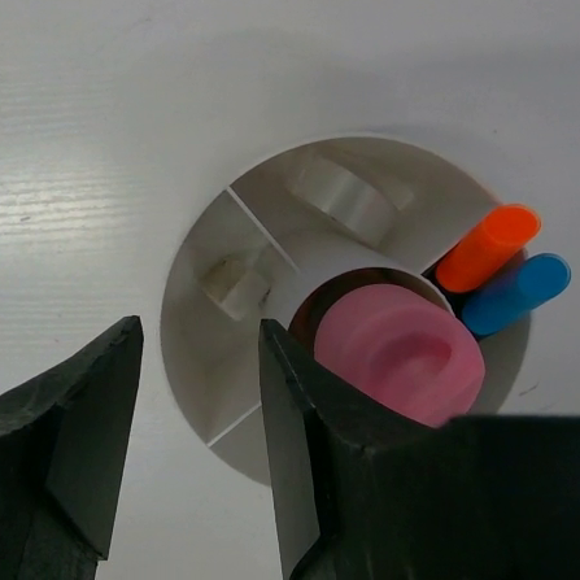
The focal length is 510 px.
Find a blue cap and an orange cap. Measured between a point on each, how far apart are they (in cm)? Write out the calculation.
Blue cap: at (539, 280), depth ≈ 17.6 cm
Orange cap: at (510, 226), depth ≈ 17.8 cm
Gap across the image ≈ 2.1 cm
Depth gap = 17.8 − 17.6 = 0.2 cm
Straight-line distance = √(gap across the image² + depth gap²) = √(2.1² + 0.2²) = 2.1 cm
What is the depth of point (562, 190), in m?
0.285
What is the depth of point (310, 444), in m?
0.068
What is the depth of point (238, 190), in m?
0.186
